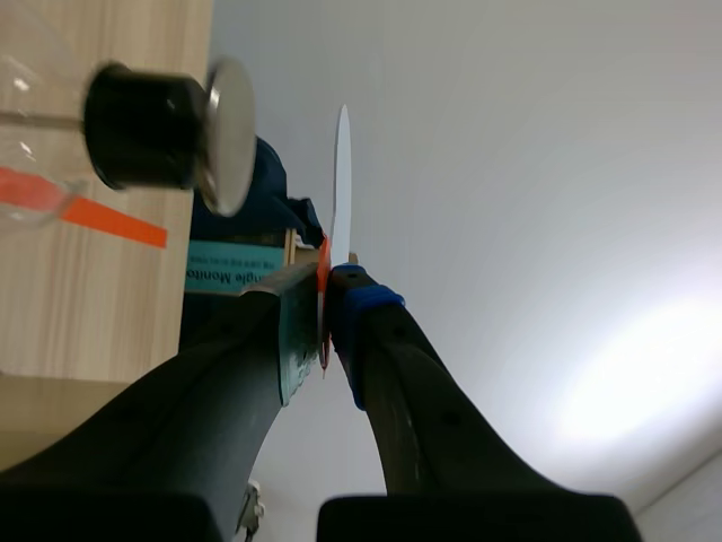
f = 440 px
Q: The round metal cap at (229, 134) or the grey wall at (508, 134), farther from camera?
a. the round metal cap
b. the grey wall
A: b
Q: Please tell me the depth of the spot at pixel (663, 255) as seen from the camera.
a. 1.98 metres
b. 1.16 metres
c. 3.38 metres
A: b
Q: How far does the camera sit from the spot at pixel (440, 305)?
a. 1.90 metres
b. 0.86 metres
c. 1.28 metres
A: c
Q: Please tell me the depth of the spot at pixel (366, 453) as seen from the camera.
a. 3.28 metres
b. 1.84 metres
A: b
